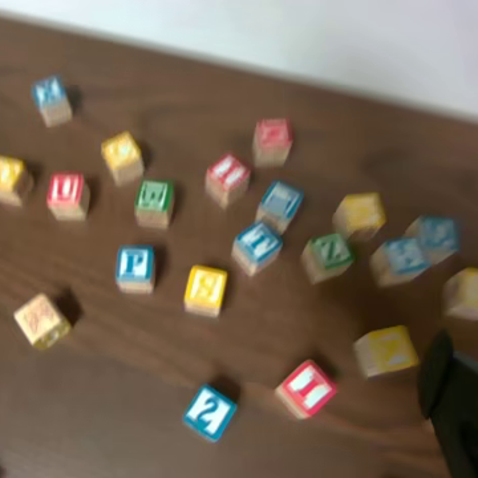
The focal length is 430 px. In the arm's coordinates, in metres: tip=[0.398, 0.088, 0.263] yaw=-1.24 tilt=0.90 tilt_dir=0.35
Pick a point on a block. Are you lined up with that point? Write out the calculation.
Block: at (211, 410)
Going straight down, the gripper lands at: (204, 438)
Offset right in the image ≈ 0.006 m
Offset up in the image ≈ 0.019 m
Image right, in the arm's axes = (cos(yaw), sin(yaw)) = (cos(-1.24), sin(-1.24)) = (0.325, -0.946)
Image up, in the arm's axes = (-sin(yaw), cos(yaw)) = (0.946, 0.325)
Move = offset right · image right + offset up · image up = 0.006 · (0.325, -0.946) + 0.019 · (0.946, 0.325) = (0.020, 0.000) m
Target = tip + move = (0.398, 0.088) + (0.020, 0.000) = (0.418, 0.088) m
Length of the move = √(0.020² + 0.000²) = 0.02000 m
Lined up (within 0.02 m)? 0.02000 ≥ 0.02, so no
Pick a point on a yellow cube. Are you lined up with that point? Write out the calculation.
Yellow cube: at (207, 279)
Going straight down, the gripper lands at: (204, 438)
Offset right in the image ≈ 0.003 m
Offset up in the image ≈ 0.120 m
Image right, in the arm's axes = (cos(yaw), sin(yaw)) = (cos(-1.24), sin(-1.24)) = (0.325, -0.946)
Image up, in the arm's axes = (-sin(yaw), cos(yaw)) = (0.946, 0.325)
Move = offset right · image right + offset up · image up = 0.003 · (0.325, -0.946) + 0.120 · (0.946, 0.325) = (0.114, 0.036) m
Target = tip + move = (0.398, 0.088) + (0.114, 0.036) = (0.512, 0.124) m
Length of the move = √(0.114² + 0.036²) = 0.120 m
Lined up (within 0.02 m)? 0.120 ≥ 0.02, so no
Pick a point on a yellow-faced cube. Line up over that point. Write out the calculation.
Yellow-faced cube: at (477, 287)
Going straight down, the gripper lands at: (204, 438)
Offset right in the image ≈ 0.224 m
Offset up in the image ≈ 0.112 m
Image right, in the arm's axes = (cos(yaw), sin(yaw)) = (cos(-1.24), sin(-1.24)) = (0.325, -0.946)
Image up, in the arm's axes = (-sin(yaw), cos(yaw)) = (0.946, 0.325)
Move = offset right · image right + offset up · image up = 0.224 · (0.325, -0.946) + 0.112 · (0.946, 0.325) = (0.179, -0.176) m
Target = tip + move = (0.398, 0.088) + (0.179, -0.176) = (0.577, -0.088) m
Length of the move = √(0.179² + (-0.176)²) = 0.251 m
Lined up to begin with (within 0.02 m)? 0.251 ≥ 0.02, so no
